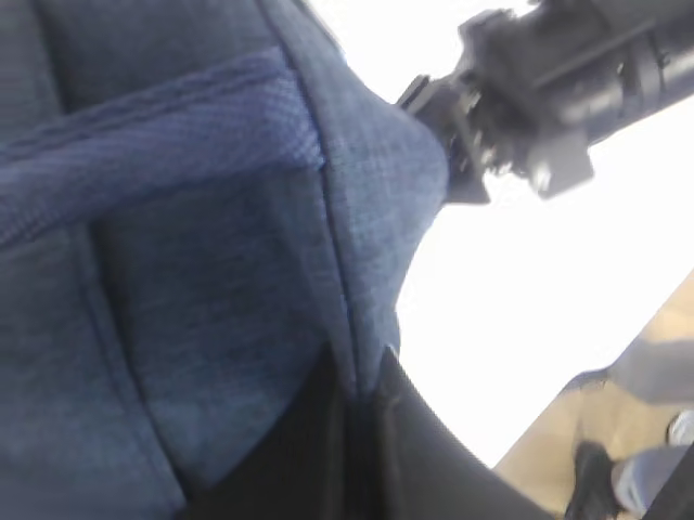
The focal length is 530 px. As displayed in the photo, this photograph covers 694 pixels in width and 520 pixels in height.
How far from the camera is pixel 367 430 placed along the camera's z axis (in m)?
0.093

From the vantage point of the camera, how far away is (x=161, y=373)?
109 mm

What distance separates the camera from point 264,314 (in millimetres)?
111

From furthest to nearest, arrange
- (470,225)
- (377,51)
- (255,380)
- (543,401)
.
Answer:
(543,401)
(470,225)
(377,51)
(255,380)

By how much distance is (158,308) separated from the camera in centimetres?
10.9

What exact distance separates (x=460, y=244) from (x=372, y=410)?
27.1 cm

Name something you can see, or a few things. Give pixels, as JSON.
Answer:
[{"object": "woven handle strap", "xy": [153, 142]}]

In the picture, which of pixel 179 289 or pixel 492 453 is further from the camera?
pixel 492 453

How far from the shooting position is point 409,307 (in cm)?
33.3

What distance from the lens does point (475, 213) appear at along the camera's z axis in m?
0.355

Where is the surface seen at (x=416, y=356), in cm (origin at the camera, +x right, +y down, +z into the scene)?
(4.4, 7.3, 34.0)

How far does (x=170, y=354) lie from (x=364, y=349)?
41 mm

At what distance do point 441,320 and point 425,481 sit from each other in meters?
0.285

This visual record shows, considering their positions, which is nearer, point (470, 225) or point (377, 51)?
point (377, 51)

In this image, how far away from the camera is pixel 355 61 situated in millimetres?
293

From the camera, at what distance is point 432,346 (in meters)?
0.346

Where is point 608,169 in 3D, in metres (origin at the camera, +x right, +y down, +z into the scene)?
(0.205, -0.057, 0.421)
